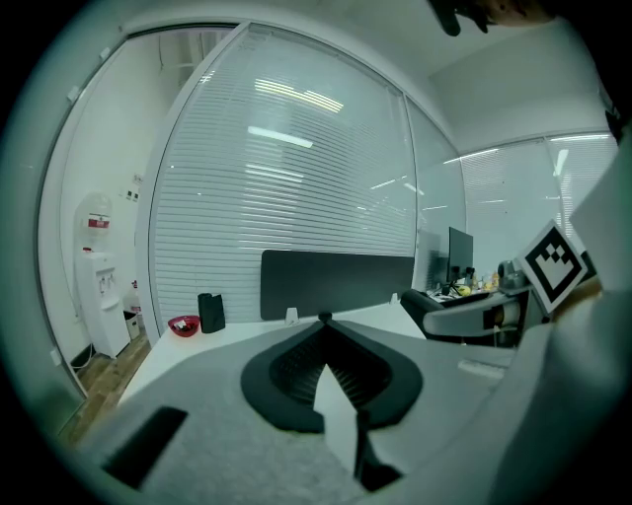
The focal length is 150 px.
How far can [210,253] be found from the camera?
0.397m

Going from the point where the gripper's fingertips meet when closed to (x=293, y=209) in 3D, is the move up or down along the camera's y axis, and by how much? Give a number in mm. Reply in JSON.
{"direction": "up", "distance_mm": 193}

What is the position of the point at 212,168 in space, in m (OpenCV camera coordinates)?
(-0.334, -0.259, 0.375)

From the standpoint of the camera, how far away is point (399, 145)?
28.41 inches

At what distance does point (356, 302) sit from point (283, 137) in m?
0.705

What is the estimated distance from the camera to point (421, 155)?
828mm

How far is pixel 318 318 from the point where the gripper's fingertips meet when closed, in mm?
461

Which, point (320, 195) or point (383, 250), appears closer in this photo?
point (320, 195)

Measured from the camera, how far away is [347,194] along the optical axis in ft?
1.907

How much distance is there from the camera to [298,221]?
50.7 cm

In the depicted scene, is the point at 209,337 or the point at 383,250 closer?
the point at 209,337

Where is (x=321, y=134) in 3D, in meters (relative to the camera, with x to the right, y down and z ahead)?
(0.010, -0.470, 0.515)

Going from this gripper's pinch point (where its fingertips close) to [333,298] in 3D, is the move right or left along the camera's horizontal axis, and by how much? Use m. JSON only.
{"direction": "right", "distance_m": 0.046}

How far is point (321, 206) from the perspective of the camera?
53.8cm

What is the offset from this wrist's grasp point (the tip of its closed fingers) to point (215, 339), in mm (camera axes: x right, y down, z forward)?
(-289, 192, 212)

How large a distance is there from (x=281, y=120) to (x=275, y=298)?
2.104ft

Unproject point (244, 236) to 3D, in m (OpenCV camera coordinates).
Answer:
(-0.233, -0.044, 0.437)

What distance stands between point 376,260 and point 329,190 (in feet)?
1.157

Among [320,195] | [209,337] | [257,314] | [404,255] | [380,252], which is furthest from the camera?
[404,255]

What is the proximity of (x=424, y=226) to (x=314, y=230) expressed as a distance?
30.35 inches

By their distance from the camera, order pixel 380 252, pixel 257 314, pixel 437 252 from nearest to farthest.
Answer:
pixel 257 314 → pixel 380 252 → pixel 437 252

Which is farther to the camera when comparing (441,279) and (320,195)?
(441,279)

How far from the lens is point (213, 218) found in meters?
0.394

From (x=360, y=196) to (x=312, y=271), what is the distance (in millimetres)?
383

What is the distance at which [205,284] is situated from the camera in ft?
1.292

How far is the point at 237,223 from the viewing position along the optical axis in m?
0.426

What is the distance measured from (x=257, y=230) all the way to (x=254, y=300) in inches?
9.09
